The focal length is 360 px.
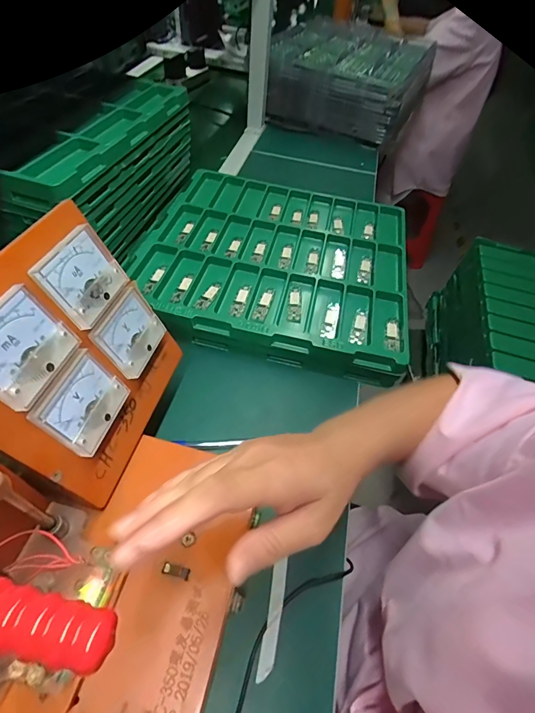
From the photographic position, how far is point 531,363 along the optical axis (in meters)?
0.533

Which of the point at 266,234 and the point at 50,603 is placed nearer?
the point at 50,603

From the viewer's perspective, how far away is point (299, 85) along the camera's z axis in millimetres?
865

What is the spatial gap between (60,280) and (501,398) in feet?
1.178

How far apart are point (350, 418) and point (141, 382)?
0.201 metres

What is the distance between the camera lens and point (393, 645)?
24.6cm

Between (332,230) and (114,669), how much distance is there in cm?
61.6

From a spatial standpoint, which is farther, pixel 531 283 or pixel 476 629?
pixel 531 283

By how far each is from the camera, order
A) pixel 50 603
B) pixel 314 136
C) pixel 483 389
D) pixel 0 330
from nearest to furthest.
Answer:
pixel 50 603
pixel 0 330
pixel 483 389
pixel 314 136

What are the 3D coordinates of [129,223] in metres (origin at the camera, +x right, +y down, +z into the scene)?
(-0.220, -0.212, 0.571)

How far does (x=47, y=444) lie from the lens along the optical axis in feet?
0.855

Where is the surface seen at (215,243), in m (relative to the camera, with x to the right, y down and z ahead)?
(-0.081, -0.177, 0.565)

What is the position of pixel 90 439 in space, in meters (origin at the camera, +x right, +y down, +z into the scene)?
(-0.139, 0.065, 0.281)

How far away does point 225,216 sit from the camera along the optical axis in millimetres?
598

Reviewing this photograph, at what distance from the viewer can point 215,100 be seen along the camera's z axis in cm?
114.6

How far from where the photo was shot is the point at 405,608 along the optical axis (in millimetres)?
261

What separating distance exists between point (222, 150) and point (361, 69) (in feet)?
1.284

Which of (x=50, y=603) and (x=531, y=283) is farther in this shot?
(x=531, y=283)

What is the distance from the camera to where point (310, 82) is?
0.850 m

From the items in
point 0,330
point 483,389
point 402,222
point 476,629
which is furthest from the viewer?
point 402,222

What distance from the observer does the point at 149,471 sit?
1.101ft

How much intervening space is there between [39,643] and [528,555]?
23.1 cm

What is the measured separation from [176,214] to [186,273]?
0.138 meters
